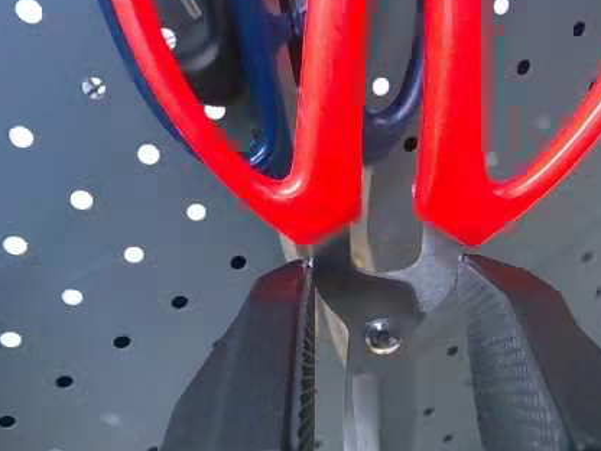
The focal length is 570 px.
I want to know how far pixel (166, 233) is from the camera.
That's 7.0 inches.
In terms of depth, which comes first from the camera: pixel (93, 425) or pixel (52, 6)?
Pretty sure it's pixel (52, 6).
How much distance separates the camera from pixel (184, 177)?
It's roughly 6.7 inches from the lens.
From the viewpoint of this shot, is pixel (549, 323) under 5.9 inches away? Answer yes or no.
yes
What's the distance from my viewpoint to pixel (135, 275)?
Its depth is about 7.1 inches.
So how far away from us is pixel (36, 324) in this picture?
It's about 7.2 inches away.
